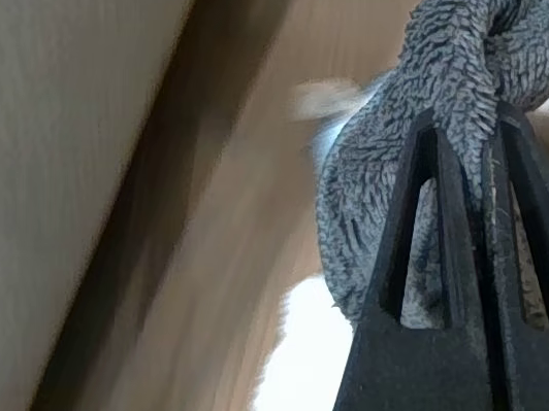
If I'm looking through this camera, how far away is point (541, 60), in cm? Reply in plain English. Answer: The depth of point (541, 60) is 11.2 centimeters.
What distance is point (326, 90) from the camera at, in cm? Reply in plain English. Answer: The range from the camera to point (326, 90) is 21.6 centimeters.
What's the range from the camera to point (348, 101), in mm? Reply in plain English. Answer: In camera coordinates, point (348, 101) has a depth of 211 millimeters.
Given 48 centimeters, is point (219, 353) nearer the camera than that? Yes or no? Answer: yes
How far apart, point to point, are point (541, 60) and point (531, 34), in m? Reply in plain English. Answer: The direct distance between point (541, 60) and point (531, 34) works out to 0.005 meters.
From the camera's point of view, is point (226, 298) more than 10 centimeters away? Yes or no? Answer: yes
